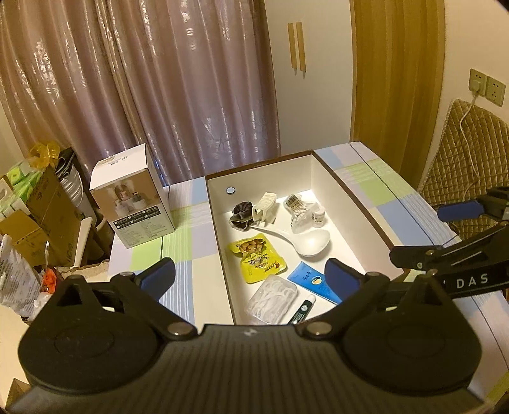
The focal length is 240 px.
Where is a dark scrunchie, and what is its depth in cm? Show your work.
Position in the image: (241, 214)
Edge pixels: (241, 202), (241, 230)
Apparent size = 230 − 202 = 28 px
Actual size ≈ 6.2 cm
Depth = focal length × actual size ÷ apparent size = 240 × 6.2 ÷ 28 = 53.1 cm
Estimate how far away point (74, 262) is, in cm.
90.9
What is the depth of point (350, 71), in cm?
59.8
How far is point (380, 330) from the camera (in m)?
0.05
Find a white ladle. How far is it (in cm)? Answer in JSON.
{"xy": [310, 240], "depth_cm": 44.5}
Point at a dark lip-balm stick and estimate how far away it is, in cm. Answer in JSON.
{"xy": [302, 307], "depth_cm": 35.2}
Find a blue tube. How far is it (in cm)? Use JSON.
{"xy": [315, 281], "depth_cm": 38.2}
